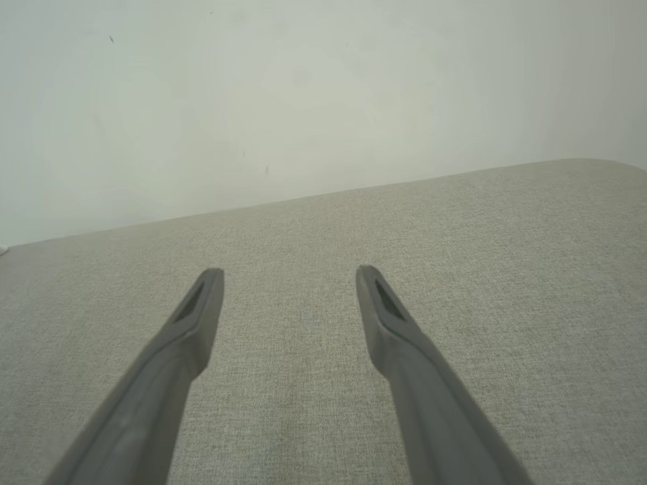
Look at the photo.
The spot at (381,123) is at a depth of 0.558 metres.
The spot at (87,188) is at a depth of 0.613 metres.
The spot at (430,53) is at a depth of 0.512 metres.
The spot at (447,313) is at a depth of 0.221 metres.
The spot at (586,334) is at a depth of 0.194 metres.
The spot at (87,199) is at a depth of 0.625 metres.
